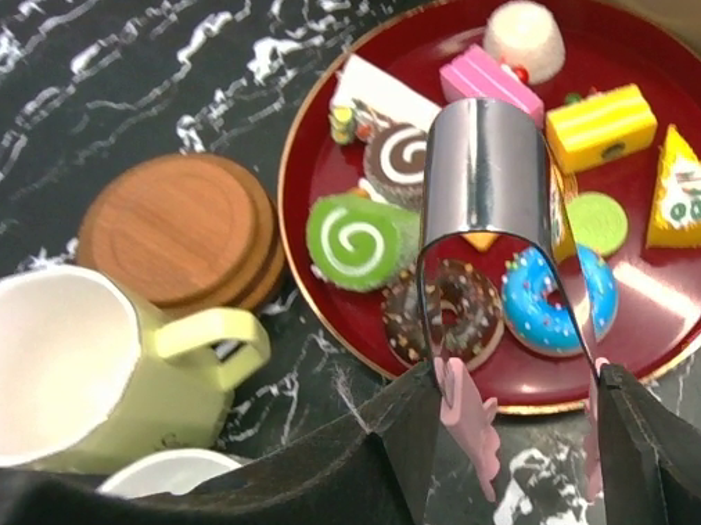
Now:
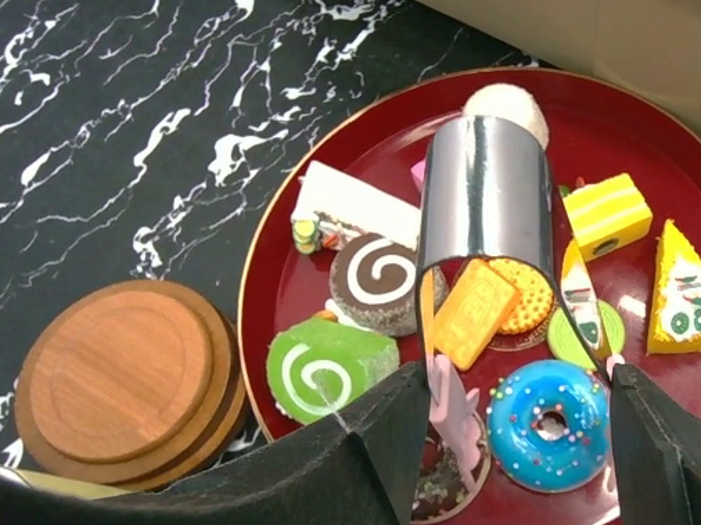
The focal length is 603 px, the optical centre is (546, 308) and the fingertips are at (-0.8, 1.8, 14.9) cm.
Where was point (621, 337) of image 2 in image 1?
[624, 227]
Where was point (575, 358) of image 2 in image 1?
[583, 238]
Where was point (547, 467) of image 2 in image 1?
[556, 327]
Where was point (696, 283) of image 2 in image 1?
[693, 177]
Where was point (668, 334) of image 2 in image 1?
[667, 221]
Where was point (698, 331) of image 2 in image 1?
[694, 220]
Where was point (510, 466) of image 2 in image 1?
[522, 325]
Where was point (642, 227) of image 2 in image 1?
[647, 135]
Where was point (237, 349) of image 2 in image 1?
[278, 219]
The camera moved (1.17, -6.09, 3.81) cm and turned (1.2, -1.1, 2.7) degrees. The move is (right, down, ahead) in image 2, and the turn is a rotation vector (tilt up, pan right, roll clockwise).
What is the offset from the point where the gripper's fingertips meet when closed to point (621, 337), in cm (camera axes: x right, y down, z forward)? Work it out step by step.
Same point in image 1: (624, 227)
Lens distortion: small
Without the rotation = (624, 227) rotated by (-1.2, 1.1, -2.7) degrees = (632, 236)
Parallax in y = 236 - 337 = -101 px
Pixels from centre = 236 - 308 = -72 px
Depth = (focal length × move down - pixels from centre × move ahead) / parallax = (603 × (-6.09) - (-72) × 3.81) / (-101) = (-3672.27 - (-274.32)) / (-101) = -3397.95 / (-101) = 33.6 cm
Right of the camera = (x - centre x) × depth / focal length = (621 - 546) × 33.6 / 603 = 4.2 cm
Down from the camera = (y - centre y) × depth / focal length = (337 - 308) × 33.6 / 603 = 1.6 cm
From the fingertips = (right, down, depth) - fingertips = (4.2, 1.6, 33.6) - (-0.8, 1.8, 14.9) = (5.0, -0.2, 18.7) cm
If I closed now, would that point be between the fingertips? no
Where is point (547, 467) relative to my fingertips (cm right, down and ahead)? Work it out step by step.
Same point in image 1: (556, 327)
Lens distortion: small
Without the rotation = (556, 327) rotated by (-1.2, 1.1, -2.7) degrees = (569, 339)
Parallax in y = 339 - 467 = -128 px
Pixels from centre = 339 - 308 = 31 px
Depth = (focal length × move down - pixels from centre × move ahead) / parallax = (603 × (-6.09) - 31 × 3.81) / (-128) = (-3672.27 - 118.11) / (-128) = -3790.38 / (-128) = 29.6 cm
Right of the camera = (x - centre x) × depth / focal length = (547 - 546) × 29.6 / 603 = 0.0 cm
Down from the camera = (y - centre y) × depth / focal length = (467 - 308) × 29.6 / 603 = 7.8 cm
From the fingertips = (right, down, depth) - fingertips = (0.0, 7.8, 29.6) - (-0.8, 1.8, 14.9) = (0.8, 6.0, 14.7) cm
If I closed now, would that point be between the fingertips? no
